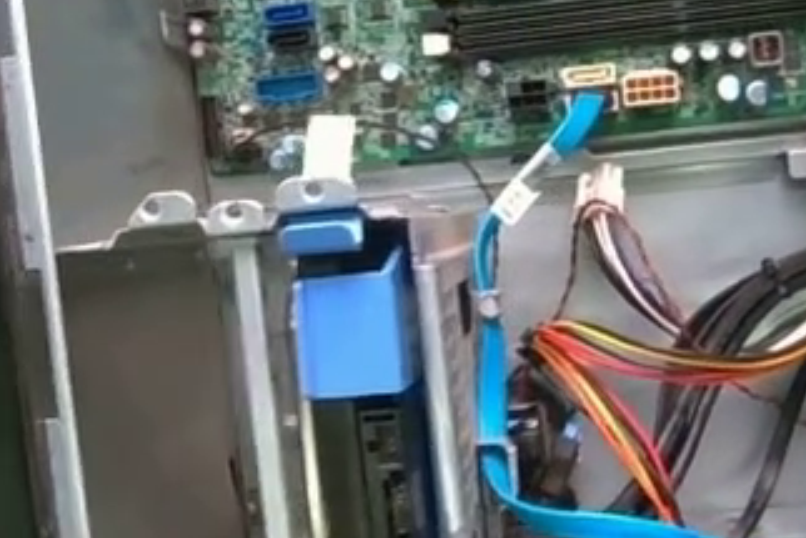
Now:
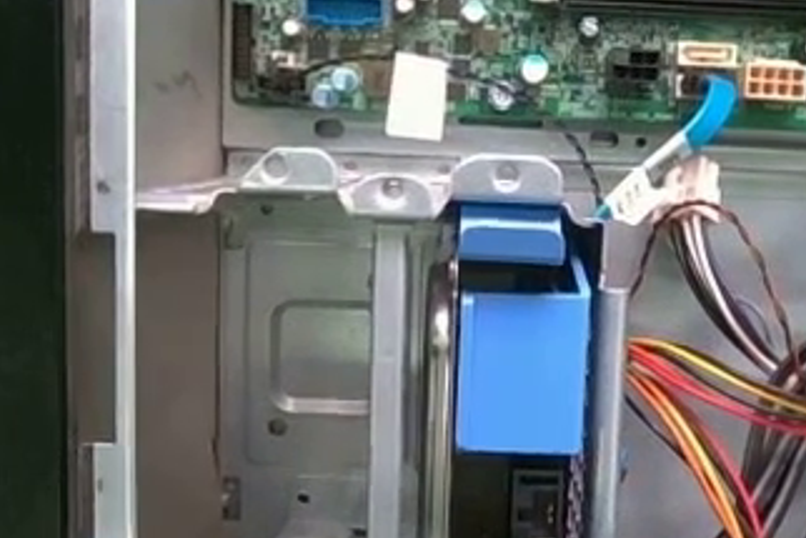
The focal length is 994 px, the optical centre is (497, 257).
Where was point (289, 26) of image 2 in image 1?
[243, 107]
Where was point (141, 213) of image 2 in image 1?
[63, 255]
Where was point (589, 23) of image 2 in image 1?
[483, 66]
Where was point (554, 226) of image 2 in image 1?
[353, 223]
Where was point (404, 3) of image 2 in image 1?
[330, 74]
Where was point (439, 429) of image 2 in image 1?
[300, 394]
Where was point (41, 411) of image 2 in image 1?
[1, 399]
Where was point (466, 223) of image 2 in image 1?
[286, 229]
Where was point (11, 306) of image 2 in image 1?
out of view
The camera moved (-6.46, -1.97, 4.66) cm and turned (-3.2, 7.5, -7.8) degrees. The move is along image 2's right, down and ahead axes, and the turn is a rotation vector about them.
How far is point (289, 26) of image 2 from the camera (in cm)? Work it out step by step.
Same point in image 1: (243, 107)
Lens distortion: small
With the camera's turn undone = (243, 107) rotated by (3.2, -7.5, 7.8) degrees = (124, -2)
Disparity in x = 124 − 289 = -165 px
Pixels from centre = 124 − 497 = -373 px
Depth = (focal length × move right − pixels from centre × move ahead) ÷ disparity = (994 × (-6.46) − (-373) × 4.66) ÷ (-165) = (-6421.24 − (-1738.18)) ÷ (-165) = -4683.06 ÷ (-165) = 28.4 cm
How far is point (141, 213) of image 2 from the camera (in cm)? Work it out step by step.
Same point in image 1: (63, 255)
Lens distortion: small
With the camera's turn undone = (63, 255) rotated by (3.2, -7.5, 7.8) degrees = (-95, 125)
Disparity in x = -95 − 141 = -236 px
Pixels from centre = -95 − 497 = -592 px
Depth = (focal length × move right − pixels from centre × move ahead) ÷ disparity = (994 × (-6.46) − (-592) × 4.66) ÷ (-236) = (-6421.24 − (-2758.72)) ÷ (-236) = -3662.52 ÷ (-236) = 15.5 cm
